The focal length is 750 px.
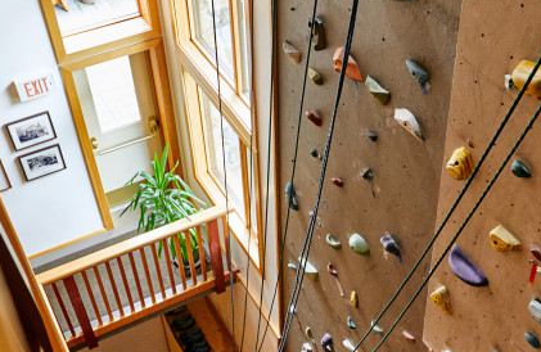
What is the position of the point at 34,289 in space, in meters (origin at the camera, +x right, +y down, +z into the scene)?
(-0.84, 0.41, 2.68)

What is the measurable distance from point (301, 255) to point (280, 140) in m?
0.65

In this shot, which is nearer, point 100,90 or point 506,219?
point 506,219

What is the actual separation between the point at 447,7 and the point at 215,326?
16.7ft

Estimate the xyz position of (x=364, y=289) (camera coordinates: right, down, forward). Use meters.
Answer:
(0.42, 0.51, 3.29)

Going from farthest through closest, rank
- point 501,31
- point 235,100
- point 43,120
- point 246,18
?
point 43,120
point 235,100
point 246,18
point 501,31

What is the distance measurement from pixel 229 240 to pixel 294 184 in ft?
5.86

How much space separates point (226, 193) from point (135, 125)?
1409 millimetres

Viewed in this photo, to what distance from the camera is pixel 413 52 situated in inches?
91.8

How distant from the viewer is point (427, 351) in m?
2.91

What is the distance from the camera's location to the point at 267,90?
145 inches

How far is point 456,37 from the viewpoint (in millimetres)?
2101

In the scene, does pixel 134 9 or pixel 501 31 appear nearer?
pixel 501 31

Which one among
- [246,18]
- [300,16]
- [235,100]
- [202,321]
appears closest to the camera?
[300,16]

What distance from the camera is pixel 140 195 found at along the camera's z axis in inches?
227

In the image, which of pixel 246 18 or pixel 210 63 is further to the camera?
pixel 210 63

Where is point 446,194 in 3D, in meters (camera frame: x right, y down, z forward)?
(0.55, 0.06, 2.32)

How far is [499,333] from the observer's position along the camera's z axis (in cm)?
229

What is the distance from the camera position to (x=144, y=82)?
5967 mm

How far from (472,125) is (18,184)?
446 cm

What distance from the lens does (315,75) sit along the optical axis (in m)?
3.02

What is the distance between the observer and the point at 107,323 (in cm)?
534

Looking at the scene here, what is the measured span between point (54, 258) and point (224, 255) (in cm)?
162
